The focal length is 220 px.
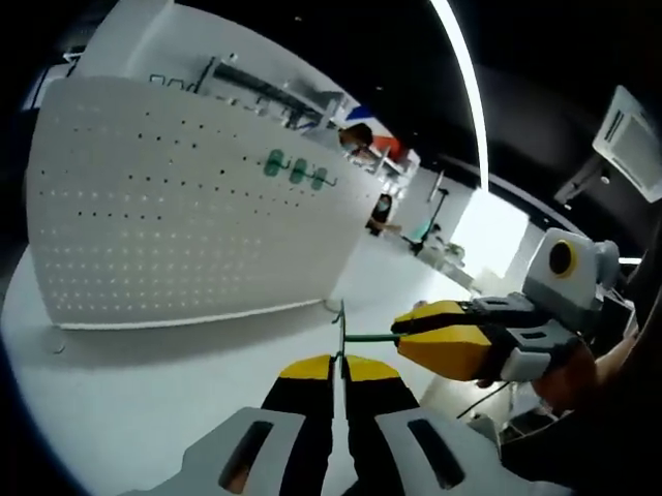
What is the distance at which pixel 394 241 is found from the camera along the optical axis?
7.341 feet

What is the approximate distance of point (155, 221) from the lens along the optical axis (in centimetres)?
22.1

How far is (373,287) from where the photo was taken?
880 mm

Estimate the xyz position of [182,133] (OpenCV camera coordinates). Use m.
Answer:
(-0.186, -0.146, 0.192)

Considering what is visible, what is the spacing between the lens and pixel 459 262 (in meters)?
3.308

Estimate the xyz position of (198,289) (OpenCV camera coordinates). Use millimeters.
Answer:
(-235, 64, 324)

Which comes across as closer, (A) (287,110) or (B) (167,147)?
(B) (167,147)

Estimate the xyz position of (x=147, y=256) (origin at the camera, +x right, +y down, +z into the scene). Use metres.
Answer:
(-0.268, 0.006, 0.231)

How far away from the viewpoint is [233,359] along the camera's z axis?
321mm

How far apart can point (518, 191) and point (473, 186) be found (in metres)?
1.330

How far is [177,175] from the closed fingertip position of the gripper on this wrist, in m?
0.265

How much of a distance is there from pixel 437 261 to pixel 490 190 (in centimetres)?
325.2

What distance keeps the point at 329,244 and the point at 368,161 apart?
11.699 ft

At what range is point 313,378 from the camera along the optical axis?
79 millimetres

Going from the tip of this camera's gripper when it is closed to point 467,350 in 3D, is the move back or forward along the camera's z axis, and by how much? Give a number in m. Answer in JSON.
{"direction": "back", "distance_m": 0.039}

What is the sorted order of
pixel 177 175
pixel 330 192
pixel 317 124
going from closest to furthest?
pixel 177 175, pixel 330 192, pixel 317 124

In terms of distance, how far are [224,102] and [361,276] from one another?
2.742ft

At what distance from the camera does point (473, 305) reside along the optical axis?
4.99 inches

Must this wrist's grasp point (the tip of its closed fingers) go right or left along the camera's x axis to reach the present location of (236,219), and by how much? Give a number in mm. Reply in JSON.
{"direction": "left", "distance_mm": 150}

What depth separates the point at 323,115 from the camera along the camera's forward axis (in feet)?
7.612

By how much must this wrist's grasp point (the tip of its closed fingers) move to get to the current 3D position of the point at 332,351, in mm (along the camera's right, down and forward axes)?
(-1, 169, 328)

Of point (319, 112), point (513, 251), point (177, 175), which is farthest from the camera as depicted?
point (513, 251)

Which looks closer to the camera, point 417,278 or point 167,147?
point 167,147

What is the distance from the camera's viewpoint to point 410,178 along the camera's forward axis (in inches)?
188.43

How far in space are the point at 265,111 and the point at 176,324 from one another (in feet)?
7.264

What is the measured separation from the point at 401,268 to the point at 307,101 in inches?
85.53

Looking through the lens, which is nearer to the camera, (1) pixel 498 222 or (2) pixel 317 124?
(2) pixel 317 124
